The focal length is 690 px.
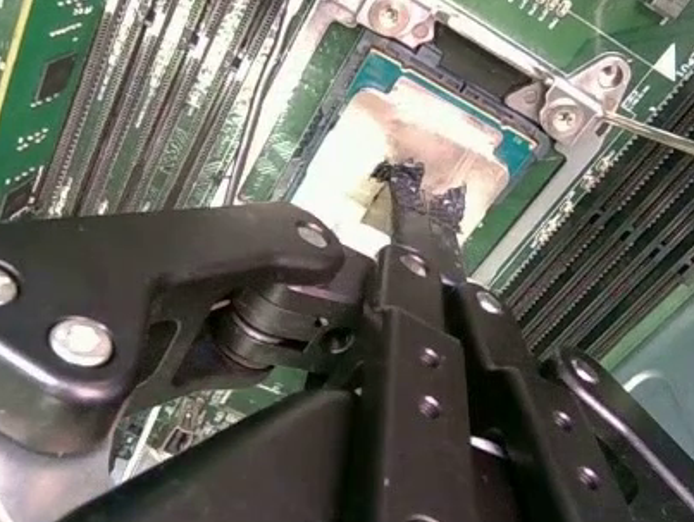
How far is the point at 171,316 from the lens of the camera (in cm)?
9.3

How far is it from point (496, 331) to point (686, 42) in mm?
84

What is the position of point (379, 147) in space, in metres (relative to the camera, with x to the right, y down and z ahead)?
(0.008, -0.026, 0.159)

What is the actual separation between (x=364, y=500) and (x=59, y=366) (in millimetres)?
32

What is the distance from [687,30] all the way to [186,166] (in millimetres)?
120

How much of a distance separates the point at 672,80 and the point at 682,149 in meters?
0.035

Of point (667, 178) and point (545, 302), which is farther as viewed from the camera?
point (545, 302)

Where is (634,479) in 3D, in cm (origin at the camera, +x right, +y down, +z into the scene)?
(4.5, 3.4, 10.5)

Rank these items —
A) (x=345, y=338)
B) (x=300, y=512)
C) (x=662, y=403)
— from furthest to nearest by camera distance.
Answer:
(x=662, y=403)
(x=345, y=338)
(x=300, y=512)

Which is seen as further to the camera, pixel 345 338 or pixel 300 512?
pixel 345 338

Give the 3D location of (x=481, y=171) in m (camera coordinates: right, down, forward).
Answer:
(0.032, -0.021, 0.161)

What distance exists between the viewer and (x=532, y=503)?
8.2cm

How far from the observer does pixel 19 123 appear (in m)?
0.142

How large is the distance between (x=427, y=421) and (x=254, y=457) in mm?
21

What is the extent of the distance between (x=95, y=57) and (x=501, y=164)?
0.313 feet

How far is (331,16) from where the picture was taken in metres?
0.149

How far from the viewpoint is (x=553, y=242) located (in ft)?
0.591

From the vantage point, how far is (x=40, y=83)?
139mm

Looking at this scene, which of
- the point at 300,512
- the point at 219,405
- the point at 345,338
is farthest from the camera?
the point at 219,405

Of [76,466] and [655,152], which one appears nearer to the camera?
[76,466]

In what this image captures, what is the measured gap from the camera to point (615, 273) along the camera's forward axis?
0.600 feet

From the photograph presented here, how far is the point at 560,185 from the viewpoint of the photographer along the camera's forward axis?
170 mm

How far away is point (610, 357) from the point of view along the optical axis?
0.655 feet
